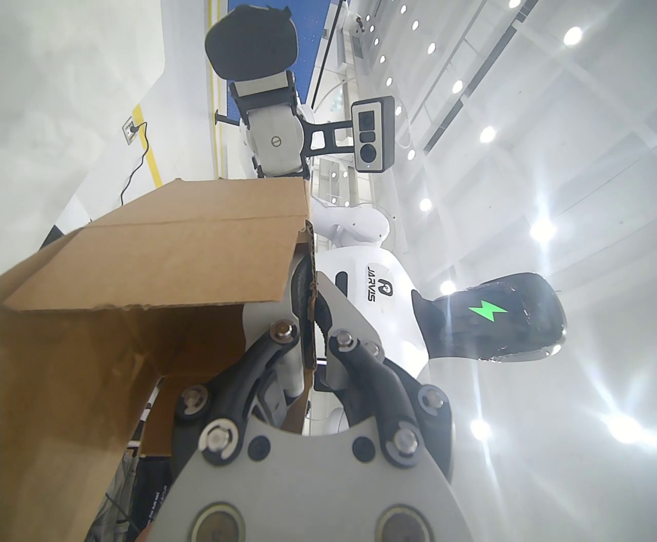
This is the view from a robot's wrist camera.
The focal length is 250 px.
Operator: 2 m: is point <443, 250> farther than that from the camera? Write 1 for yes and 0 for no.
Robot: 1
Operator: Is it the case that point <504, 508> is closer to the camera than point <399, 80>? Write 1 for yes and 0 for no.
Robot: 1
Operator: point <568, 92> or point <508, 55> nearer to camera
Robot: Point <568, 92>
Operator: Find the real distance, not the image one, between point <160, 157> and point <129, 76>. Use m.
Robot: 1.78 m
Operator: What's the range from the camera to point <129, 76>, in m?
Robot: 0.41 m
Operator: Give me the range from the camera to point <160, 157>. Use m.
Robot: 1.87 m
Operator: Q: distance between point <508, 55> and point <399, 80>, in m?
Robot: 2.58 m
